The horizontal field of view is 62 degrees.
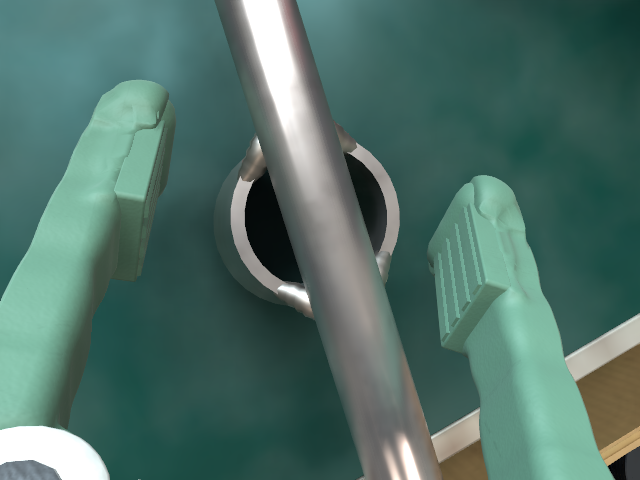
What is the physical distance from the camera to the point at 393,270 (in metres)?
0.18

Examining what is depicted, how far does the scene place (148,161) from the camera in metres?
0.10

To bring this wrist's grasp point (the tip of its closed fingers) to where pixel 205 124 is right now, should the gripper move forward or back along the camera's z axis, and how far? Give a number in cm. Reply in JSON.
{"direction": "forward", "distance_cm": 3.2}

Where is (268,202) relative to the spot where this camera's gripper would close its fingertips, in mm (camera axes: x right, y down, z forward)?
(-15, 2, 35)

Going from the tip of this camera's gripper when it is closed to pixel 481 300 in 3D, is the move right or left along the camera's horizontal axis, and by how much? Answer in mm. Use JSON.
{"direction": "right", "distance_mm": 35}

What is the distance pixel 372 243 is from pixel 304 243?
0.03 m

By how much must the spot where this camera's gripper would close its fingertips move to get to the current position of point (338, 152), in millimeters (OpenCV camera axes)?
(6, -4, -25)

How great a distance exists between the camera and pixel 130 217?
0.315 feet

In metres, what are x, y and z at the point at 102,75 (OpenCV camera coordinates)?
(-0.066, -0.050, 0.161)

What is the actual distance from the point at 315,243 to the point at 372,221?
0.03 meters

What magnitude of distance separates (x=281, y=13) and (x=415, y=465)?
9.6 cm

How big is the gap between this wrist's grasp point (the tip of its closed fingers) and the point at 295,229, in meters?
0.03

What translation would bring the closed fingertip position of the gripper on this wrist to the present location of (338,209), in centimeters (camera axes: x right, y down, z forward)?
(0.6, 0.8, -2.8)

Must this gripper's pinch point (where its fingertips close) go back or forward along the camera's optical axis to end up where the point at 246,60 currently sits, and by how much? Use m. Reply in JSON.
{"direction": "back", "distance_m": 0.028}

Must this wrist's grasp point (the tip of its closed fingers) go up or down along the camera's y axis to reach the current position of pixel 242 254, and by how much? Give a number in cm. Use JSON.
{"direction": "down", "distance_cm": 1.7}

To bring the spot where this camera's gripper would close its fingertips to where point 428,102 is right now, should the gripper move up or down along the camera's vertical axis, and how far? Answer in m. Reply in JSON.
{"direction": "up", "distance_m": 0.033}

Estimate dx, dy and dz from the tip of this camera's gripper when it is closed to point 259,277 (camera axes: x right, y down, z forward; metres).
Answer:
(-0.012, 0.023, -0.017)

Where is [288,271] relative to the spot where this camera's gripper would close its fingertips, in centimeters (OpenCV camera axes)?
(-0.8, 2.4, 3.6)

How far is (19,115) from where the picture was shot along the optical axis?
15.7 cm

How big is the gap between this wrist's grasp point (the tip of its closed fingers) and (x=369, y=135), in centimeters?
5.0
